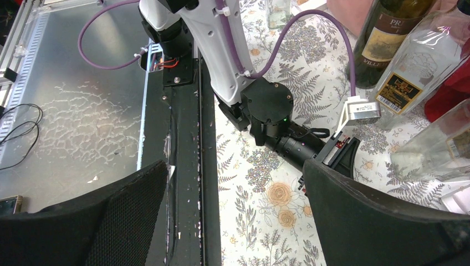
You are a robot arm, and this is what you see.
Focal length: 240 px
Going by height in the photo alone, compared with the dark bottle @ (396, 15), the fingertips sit lower.
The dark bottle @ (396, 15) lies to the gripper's right.
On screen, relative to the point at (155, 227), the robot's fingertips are higher.
